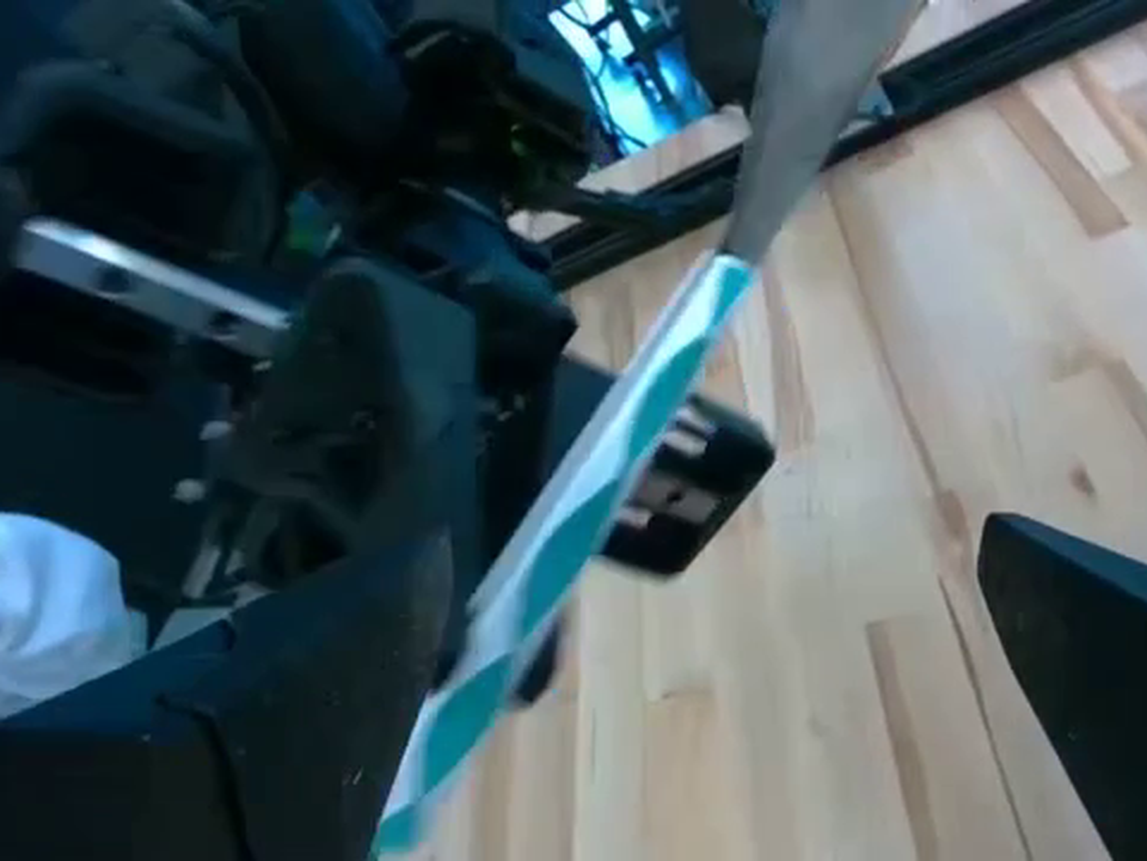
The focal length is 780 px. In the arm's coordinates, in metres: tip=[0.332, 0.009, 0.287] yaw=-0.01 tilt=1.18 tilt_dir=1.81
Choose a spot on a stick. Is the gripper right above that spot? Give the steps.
Stick: pixel (617, 455)
Where the gripper would land: below the image
Offset right in the image ≈ -0.010 m
Offset up in the image ≈ 0.011 m
Image right, in the arm's axes = (cos(yaw), sin(yaw)) = (cos(-0.01), sin(-0.01)) = (1.000, -0.010)
Image up, in the arm's axes = (-sin(yaw), cos(yaw)) = (0.010, 1.000)
Move = offset right × image right + offset up × image up = -0.010 × (1.000, -0.010) + 0.011 × (0.010, 1.000) = (-0.010, 0.011) m
Target = tip + move = (0.332, 0.009) + (-0.010, 0.011) = (0.322, 0.020) m
Length of the move = √((-0.010)² + 0.011²) = 0.015 m
Lined up (within 0.02 m)? 0.015 < 0.02, so yes
